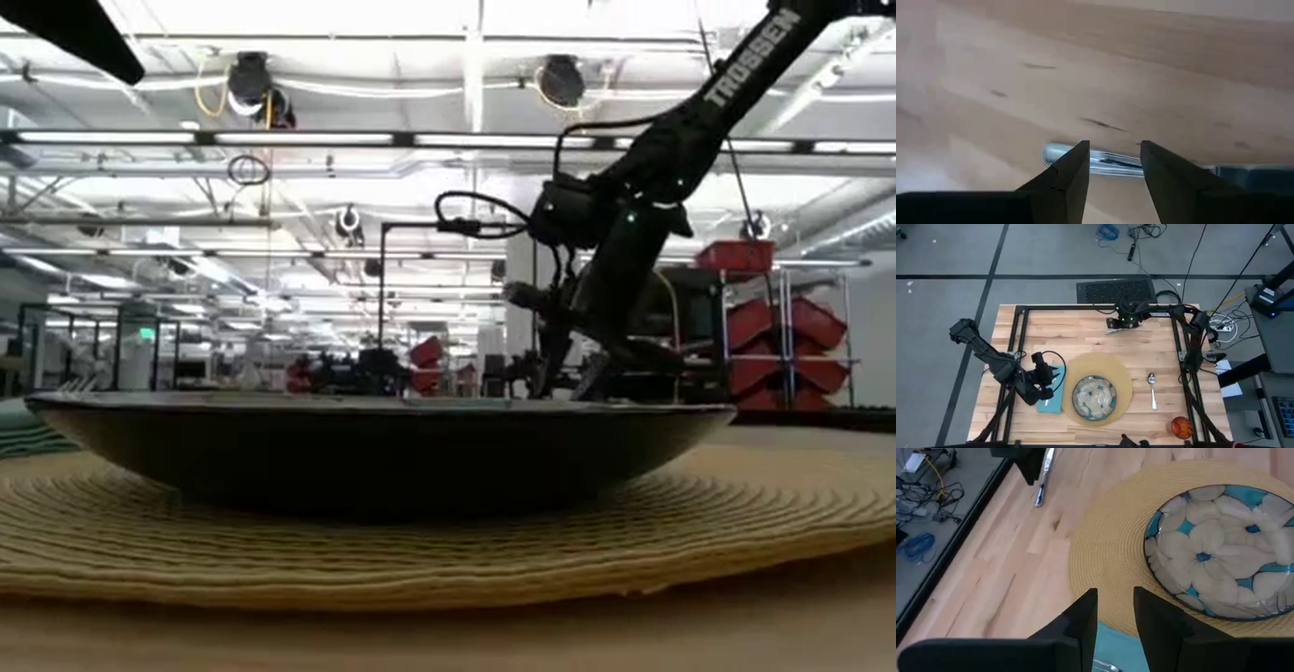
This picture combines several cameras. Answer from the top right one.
Before approaching the silver utensil at [1104, 161], how far must I move horizontally and vertically to be lined up in meters? Use signs: + is right and down.
Answer: (-0.005, 0.022)
How much further along its pointing direction must the tool tip go to reach the level of the silver utensil at [1104, 161] in meters?
Answer: 0.020
